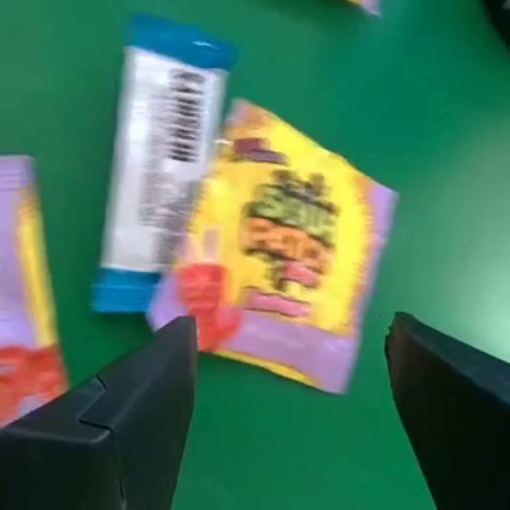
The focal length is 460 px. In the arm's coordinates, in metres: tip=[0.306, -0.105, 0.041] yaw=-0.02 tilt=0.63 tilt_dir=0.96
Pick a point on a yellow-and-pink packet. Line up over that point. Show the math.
Yellow-and-pink packet: at (282, 265)
Spot straight below the gripper: (241, 331)
Offset right in the image ≈ 0.014 m
Offset up in the image ≈ 0.021 m
Image right, in the arm's axes = (cos(yaw), sin(yaw)) = (cos(-0.02), sin(-0.02)) = (1.000, -0.020)
Image up, in the arm's axes = (-sin(yaw), cos(yaw)) = (0.020, 1.000)
Move = offset right · image right + offset up · image up = 0.014 · (1.000, -0.020) + 0.021 · (0.020, 1.000) = (0.014, 0.021) m
New position = tip + move = (0.306, -0.105) + (0.014, 0.021) = (0.320, -0.084) m
Length of the move = √(0.014² + 0.021²) = 0.025 m
Lined up before moving (within 0.02 m)? 0.025 ≥ 0.02, so no
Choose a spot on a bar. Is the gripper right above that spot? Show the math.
Bar: at (162, 160)
Spot straight below the gripper: (241, 331)
Offset right in the image ≈ -0.027 m
Offset up in the image ≈ 0.051 m
Image right, in the arm's axes = (cos(yaw), sin(yaw)) = (cos(-0.02), sin(-0.02)) = (1.000, -0.020)
Image up, in the arm's axes = (-sin(yaw), cos(yaw)) = (0.020, 1.000)
Move = offset right · image right + offset up · image up = -0.027 · (1.000, -0.020) + 0.051 · (0.020, 1.000) = (-0.026, 0.052) m
New position = tip + move = (0.306, -0.105) + (-0.026, 0.052) = (0.280, -0.053) m
Length of the move = √((-0.026)² + 0.052²) = 0.058 m
Lined up (within 0.02 m)? 0.058 ≥ 0.02, so no
